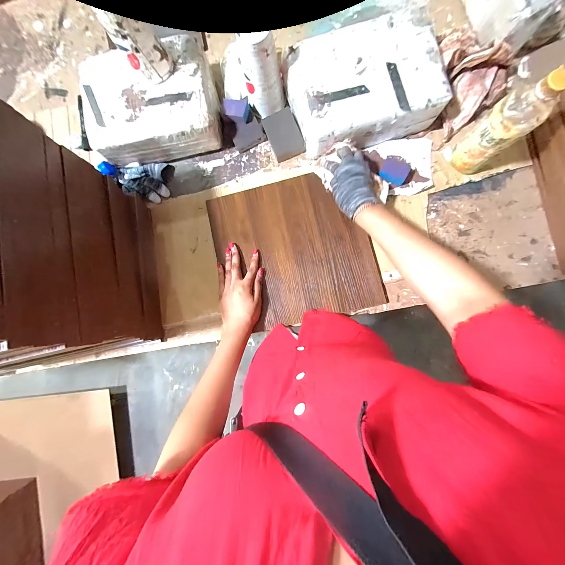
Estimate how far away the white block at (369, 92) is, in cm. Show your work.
Edges: (289, 105), (442, 58)
Actual size ≈ 32.4 cm
Apparent size = √((442 - 289)² + (105 - 58)²) = 160 px
Focal length ≈ 240 px
Distance from the camera = focal length · actual size / apparent size = 240 · 32.4 / 160 = 48.6 cm
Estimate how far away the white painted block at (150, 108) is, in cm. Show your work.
Edges: (83, 124), (218, 95)
Actual size ≈ 30.1 cm
Apparent size = √((218 - 83)² + (124 - 95)²) = 138 px
Distance from the camera = focal length · actual size / apparent size = 240 · 30.1 / 138 = 52.3 cm
